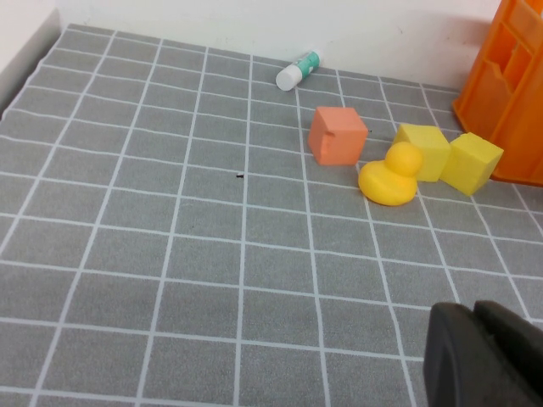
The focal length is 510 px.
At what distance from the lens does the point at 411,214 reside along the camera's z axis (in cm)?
42.4

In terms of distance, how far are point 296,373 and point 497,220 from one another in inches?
9.70

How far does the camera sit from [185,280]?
330 mm

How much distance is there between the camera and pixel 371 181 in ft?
1.391

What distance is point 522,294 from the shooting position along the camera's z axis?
37.7 centimetres

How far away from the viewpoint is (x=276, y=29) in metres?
0.574

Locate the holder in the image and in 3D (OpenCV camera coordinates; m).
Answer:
(509, 84), at (0.219, -0.115, 0.470)

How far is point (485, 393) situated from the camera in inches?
2.89

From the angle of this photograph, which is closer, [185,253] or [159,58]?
[185,253]

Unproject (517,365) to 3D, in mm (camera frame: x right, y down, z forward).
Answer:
(41, 25, 84)

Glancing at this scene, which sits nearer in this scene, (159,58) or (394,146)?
(394,146)

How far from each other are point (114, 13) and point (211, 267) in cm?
36.7

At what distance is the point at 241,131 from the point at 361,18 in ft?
0.680

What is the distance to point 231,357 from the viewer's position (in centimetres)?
29.4

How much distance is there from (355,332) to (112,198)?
0.641 feet

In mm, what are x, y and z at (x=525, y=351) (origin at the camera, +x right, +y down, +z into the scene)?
(44, 24, 88)

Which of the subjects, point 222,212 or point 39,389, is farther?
point 222,212

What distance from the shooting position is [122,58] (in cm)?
53.3
